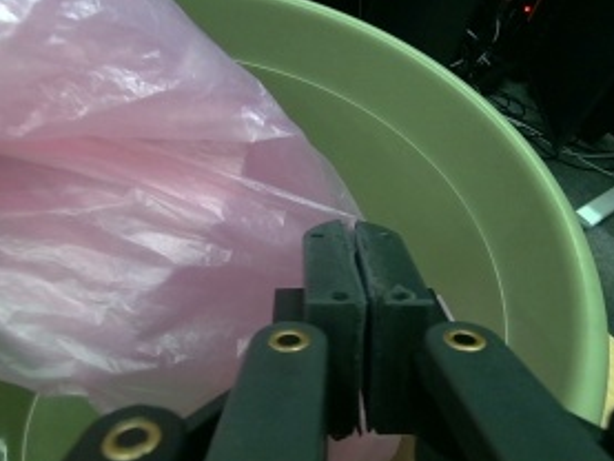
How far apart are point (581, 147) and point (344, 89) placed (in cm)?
188.4

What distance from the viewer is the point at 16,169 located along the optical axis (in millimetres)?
106

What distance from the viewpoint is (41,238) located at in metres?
0.106

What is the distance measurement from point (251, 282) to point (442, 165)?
0.101 meters

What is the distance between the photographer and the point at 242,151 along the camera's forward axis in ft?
0.418

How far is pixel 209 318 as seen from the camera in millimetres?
120

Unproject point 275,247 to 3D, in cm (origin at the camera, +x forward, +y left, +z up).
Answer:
(12.4, 0.8, -0.4)

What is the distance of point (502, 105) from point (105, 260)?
201.4 cm

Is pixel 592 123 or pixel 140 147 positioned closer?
pixel 140 147

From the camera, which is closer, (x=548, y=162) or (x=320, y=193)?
(x=320, y=193)

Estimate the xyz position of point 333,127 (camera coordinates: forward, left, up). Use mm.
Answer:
(216, -12, 46)

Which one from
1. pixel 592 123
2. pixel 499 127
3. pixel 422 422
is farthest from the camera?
pixel 592 123

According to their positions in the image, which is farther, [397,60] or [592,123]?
[592,123]

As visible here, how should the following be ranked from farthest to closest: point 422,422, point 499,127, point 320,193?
point 499,127 > point 320,193 > point 422,422

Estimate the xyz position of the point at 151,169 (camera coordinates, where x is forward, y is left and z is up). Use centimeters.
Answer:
(11.6, 3.7, 1.5)

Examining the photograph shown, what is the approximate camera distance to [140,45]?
11.1 centimetres

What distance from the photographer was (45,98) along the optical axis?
0.100 meters

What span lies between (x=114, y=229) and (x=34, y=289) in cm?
2.0

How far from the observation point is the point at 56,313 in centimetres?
10.1

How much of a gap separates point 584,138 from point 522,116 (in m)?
0.234

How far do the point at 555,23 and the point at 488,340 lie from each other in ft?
6.491

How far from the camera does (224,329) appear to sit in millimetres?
123

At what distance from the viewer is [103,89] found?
0.351ft
